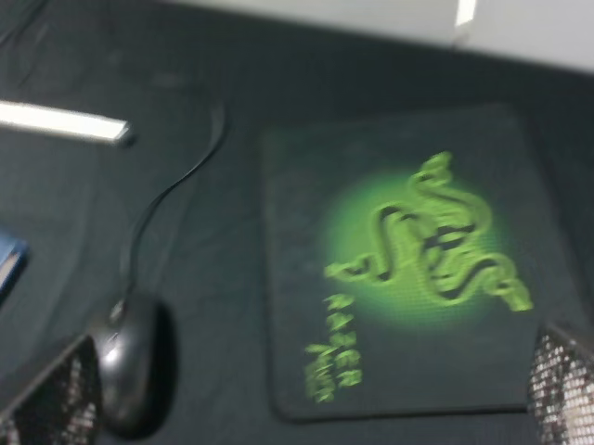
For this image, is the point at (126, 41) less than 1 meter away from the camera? Yes
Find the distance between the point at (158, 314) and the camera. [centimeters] Its depth is about 45.2 centimeters.
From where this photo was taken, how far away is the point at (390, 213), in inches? Close to 18.6 inches.
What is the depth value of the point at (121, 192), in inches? Estimated at 20.4 inches.
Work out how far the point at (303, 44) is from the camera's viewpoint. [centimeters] Approximately 57.5 centimeters.
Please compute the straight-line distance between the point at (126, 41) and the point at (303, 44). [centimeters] Approximately 19.4 centimeters.
